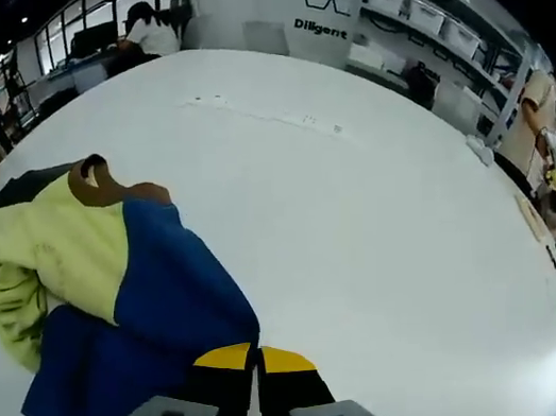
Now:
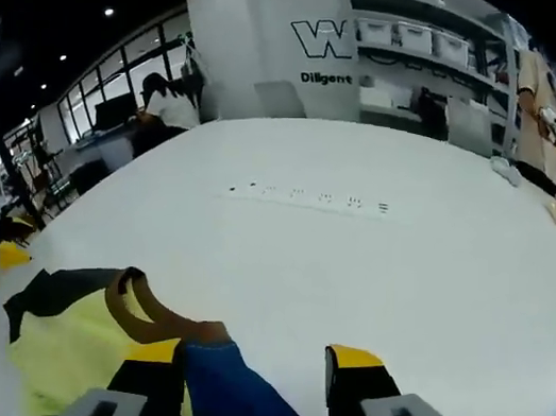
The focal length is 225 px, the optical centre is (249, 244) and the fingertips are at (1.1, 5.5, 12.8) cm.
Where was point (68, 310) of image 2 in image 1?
[33, 198]
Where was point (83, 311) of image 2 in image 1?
[47, 195]
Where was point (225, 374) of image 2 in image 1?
[163, 228]
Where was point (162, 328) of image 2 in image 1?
[114, 193]
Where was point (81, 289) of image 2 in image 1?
[47, 180]
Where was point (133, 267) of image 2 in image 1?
[96, 154]
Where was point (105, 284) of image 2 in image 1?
[69, 168]
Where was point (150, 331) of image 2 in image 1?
[104, 199]
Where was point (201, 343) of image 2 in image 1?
[145, 199]
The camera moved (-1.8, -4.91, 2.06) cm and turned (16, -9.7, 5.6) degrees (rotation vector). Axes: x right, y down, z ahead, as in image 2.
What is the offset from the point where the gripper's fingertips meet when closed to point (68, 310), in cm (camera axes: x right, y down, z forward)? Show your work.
In image 1: (33, 198)
Lens distortion: too large to triangulate
Depth: about 19.5 cm
Right of the camera: about -21.7 cm
Down from the camera: about 7.9 cm
From the fingertips = (right, down, depth) - fingertips = (-21.7, 7.9, 19.5) - (1.1, 5.5, 12.8) = (-22.8, 2.4, 6.7) cm
Would closing now pinch that exact spot? no
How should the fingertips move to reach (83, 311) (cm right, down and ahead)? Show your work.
In image 1: (47, 195)
Lens distortion: too large to triangulate
Depth: about 19.0 cm
Right of the camera: about -18.4 cm
Down from the camera: about 7.4 cm
From the fingertips = (right, down, depth) - fingertips = (-18.4, 7.4, 19.0) - (1.1, 5.5, 12.8) = (-19.5, 1.9, 6.2) cm
Would closing now pinch that exact spot? no
